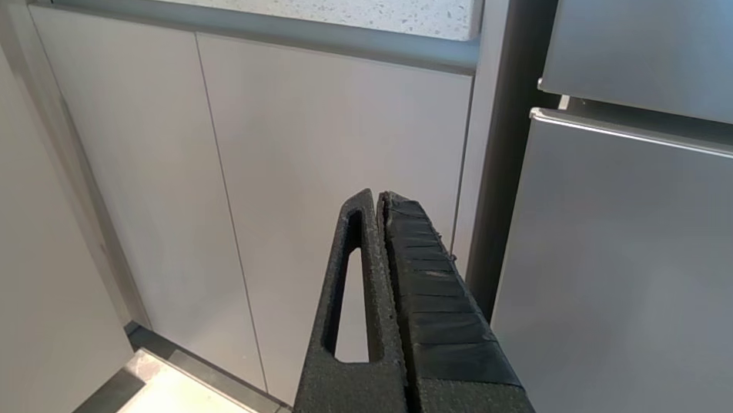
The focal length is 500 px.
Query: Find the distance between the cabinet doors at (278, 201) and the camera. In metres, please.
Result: approx. 0.607m
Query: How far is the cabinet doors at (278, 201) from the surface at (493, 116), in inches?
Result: approx. 11.4in
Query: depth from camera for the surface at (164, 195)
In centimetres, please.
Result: approx. 72.1cm
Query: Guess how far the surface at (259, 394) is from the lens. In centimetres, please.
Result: approx. 99.5cm
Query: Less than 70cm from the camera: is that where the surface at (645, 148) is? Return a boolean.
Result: true
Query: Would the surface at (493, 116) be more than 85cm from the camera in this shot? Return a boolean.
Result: false
